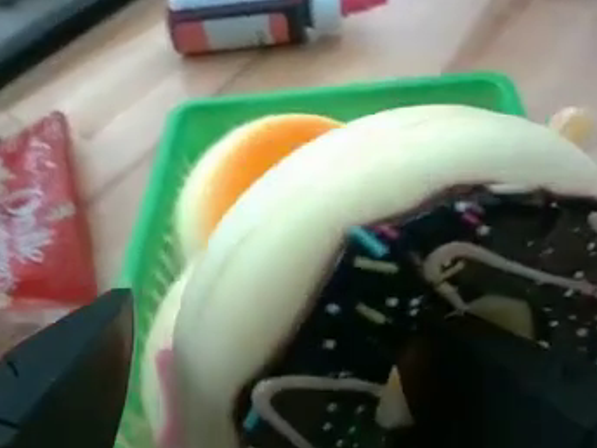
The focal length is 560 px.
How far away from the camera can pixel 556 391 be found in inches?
2.83

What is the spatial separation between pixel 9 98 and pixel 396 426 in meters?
0.32

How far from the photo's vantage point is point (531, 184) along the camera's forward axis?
0.286 ft

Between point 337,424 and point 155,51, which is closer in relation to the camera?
point 337,424

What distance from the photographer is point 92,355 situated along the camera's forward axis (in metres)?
0.08

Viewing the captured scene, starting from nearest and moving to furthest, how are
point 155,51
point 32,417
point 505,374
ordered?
point 32,417 < point 505,374 < point 155,51

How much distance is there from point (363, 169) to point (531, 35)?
249 millimetres

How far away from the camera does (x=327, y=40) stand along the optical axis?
31.7 centimetres

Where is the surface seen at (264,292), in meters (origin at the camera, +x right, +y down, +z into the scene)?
(-0.005, 0.010, 0.083)

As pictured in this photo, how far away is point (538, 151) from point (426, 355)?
0.04m

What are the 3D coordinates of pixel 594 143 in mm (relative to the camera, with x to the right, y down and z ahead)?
(115, -32, 240)

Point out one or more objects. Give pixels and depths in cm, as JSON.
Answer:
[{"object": "orange-iced doughnut", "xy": [250, 153], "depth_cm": 15.9}, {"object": "chocolate-iced doughnut", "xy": [436, 325], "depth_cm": 9.3}]

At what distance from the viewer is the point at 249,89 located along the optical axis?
0.29 metres

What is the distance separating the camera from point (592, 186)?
0.302ft

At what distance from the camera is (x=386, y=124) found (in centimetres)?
9.4

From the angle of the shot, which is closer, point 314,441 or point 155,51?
point 314,441

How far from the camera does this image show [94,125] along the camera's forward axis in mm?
288

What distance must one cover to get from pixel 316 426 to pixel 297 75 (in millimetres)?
237
